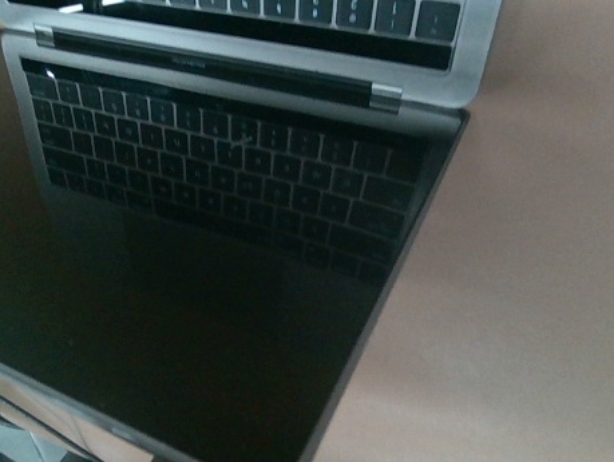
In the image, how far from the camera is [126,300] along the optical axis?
121mm

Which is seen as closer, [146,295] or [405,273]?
[146,295]

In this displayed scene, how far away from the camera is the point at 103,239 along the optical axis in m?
0.141

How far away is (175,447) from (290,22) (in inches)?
8.47

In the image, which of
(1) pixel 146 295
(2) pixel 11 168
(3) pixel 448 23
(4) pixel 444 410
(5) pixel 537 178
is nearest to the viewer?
(1) pixel 146 295

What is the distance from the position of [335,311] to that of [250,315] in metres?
0.020

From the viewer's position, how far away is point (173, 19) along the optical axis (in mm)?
276

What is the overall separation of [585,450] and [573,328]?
0.319ft

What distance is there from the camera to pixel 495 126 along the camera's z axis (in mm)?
250

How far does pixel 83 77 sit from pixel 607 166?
252 mm

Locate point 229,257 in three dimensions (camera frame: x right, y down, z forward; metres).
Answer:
(-0.021, 0.007, 0.138)

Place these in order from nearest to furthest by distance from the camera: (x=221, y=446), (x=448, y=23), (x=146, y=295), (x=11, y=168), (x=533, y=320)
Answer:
(x=221, y=446), (x=146, y=295), (x=11, y=168), (x=448, y=23), (x=533, y=320)

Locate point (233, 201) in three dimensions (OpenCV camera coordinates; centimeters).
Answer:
(-2.3, -0.9, 16.3)

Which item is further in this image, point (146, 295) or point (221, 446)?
point (146, 295)

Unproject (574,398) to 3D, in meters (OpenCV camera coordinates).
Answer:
(0.157, 0.099, 0.312)

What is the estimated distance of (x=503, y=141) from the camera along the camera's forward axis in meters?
0.252

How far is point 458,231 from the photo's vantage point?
285 millimetres

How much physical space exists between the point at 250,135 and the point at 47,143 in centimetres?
7.7

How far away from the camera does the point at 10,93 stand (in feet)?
0.755

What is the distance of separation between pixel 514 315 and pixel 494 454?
124 millimetres

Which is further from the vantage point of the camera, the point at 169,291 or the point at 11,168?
the point at 11,168

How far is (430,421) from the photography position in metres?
0.369

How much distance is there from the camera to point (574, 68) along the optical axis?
22.6 cm
